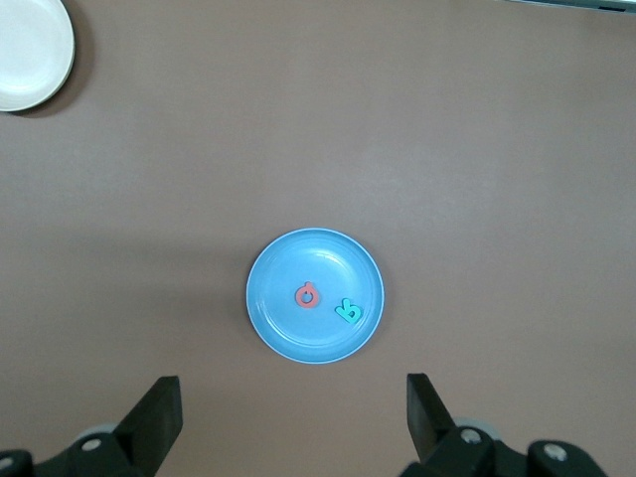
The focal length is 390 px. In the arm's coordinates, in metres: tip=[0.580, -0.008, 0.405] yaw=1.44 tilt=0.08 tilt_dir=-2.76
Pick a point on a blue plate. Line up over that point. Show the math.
Blue plate: pixel (273, 329)
Spot straight below the gripper: (321, 268)
Gap right in the picture ≈ -0.071 m
Gap up in the picture ≈ -0.089 m
Picture right, in the arm's axes = (cos(yaw), sin(yaw)) = (cos(1.44), sin(1.44)) = (0.130, 0.991)
Picture up, in the arm's axes = (-sin(yaw), cos(yaw)) = (-0.991, 0.130)
Move = gap right × picture right + gap up × picture up = -0.071 × (0.130, 0.991) + (-0.089) × (-0.991, 0.130) = (0.079, -0.082) m
Goal = tip + move = (0.580, -0.008) + (0.079, -0.082) = (0.659, -0.090) m
Distance to move = √(0.079² + (-0.082)²) = 0.114 m
Lined up before moving (within 0.02 m)? 0.114 ≥ 0.02, so no
